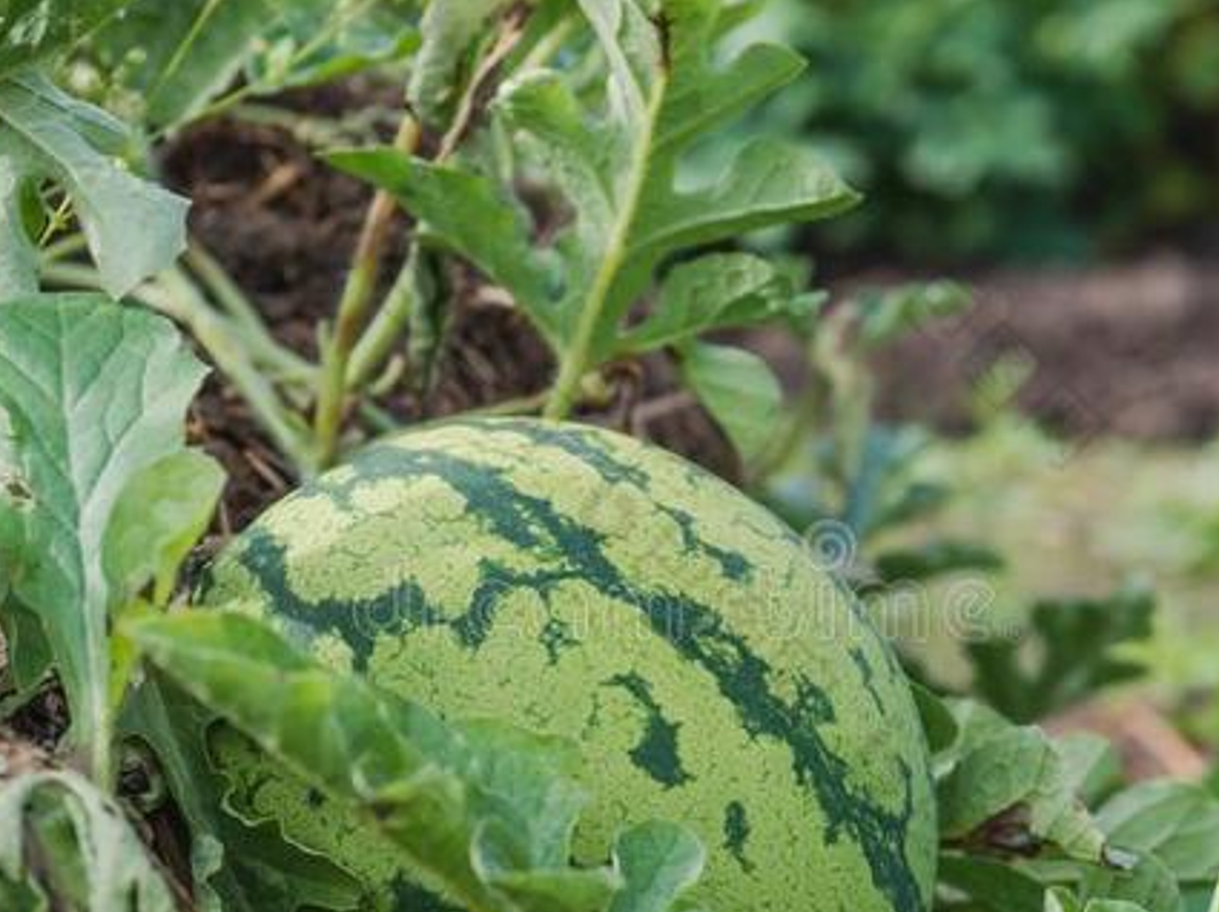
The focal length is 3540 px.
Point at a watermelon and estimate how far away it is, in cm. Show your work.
Position in the image: (606, 672)
Edge pixels: (268, 511), (933, 850)
Size in pixels = √((933 - 268)² + (850 - 511)²) = 746 px
True size ≈ 24.0 cm
Distance = focal length × true size / size in pixels = 3540 × 24.0 / 746 = 113.9 cm
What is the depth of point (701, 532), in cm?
117.6
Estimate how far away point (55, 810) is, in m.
1.01
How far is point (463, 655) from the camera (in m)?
1.11
